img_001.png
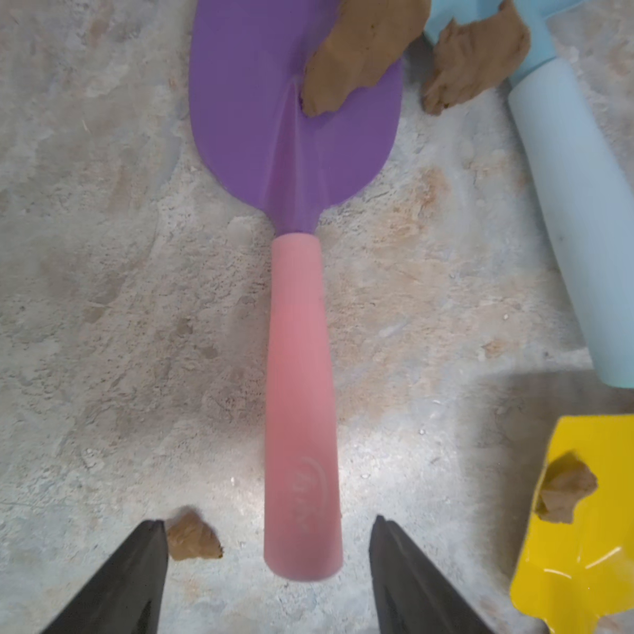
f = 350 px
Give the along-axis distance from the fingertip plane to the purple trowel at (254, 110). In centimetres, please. 8
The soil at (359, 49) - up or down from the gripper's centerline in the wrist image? up
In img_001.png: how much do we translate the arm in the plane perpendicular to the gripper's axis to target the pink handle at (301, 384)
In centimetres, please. right: 1 / up: 3
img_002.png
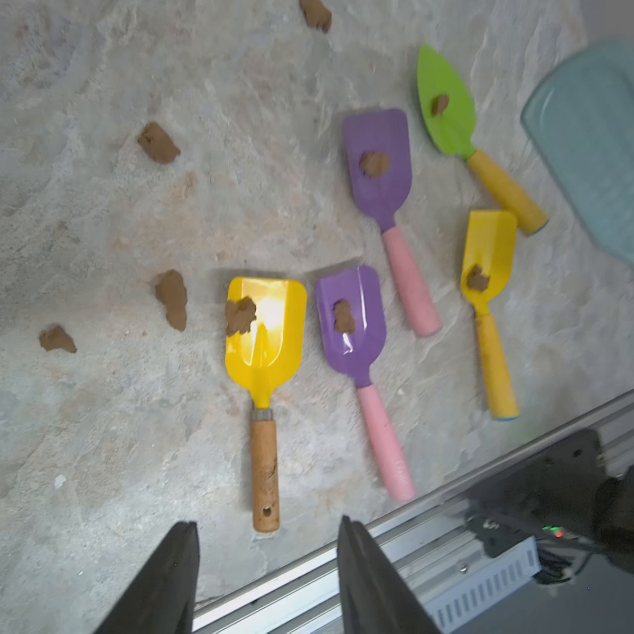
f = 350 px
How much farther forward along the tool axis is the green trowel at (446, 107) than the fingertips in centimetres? 37
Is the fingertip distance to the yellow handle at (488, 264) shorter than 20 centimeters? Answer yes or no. No.
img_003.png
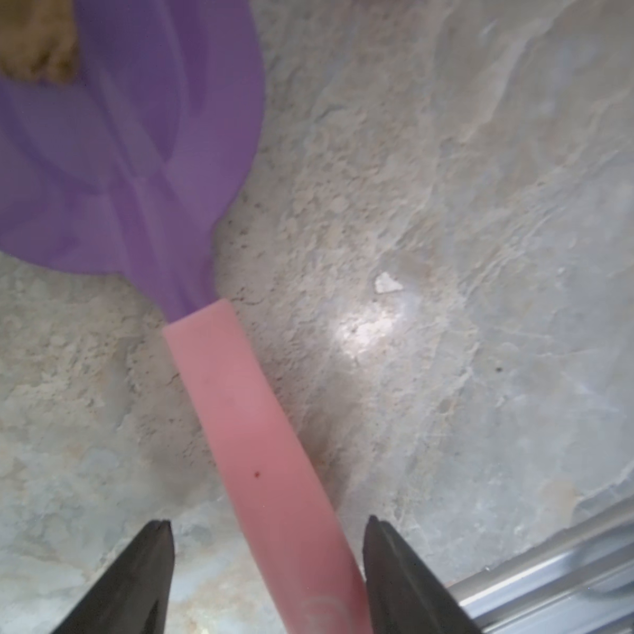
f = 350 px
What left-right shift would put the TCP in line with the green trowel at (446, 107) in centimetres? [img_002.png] right: 19
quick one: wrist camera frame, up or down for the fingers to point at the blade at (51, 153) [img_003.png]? up
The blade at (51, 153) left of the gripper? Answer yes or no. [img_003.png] Yes.
